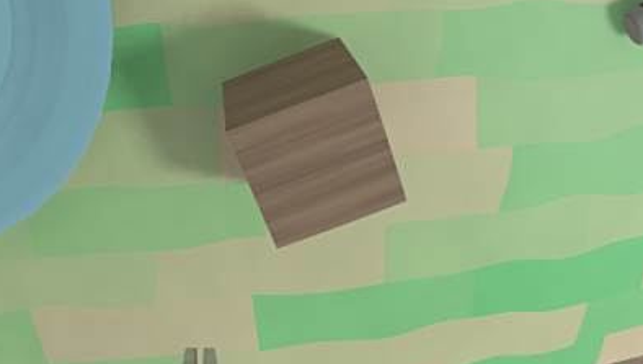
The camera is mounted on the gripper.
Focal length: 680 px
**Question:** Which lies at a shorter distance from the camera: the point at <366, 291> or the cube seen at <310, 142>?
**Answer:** The cube seen at <310, 142>.

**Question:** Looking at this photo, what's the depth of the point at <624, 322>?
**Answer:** 36.0 centimeters.

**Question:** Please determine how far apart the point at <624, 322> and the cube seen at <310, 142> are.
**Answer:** 24.4 centimeters.

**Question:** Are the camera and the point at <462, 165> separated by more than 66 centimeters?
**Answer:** No.

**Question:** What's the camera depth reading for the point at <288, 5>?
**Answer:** 24.8 centimeters.

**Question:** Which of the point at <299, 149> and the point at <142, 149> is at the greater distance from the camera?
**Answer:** The point at <142, 149>.

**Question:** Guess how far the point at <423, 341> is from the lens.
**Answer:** 33.8 centimeters.

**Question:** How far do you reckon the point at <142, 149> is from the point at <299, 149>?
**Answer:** 7.8 centimeters.

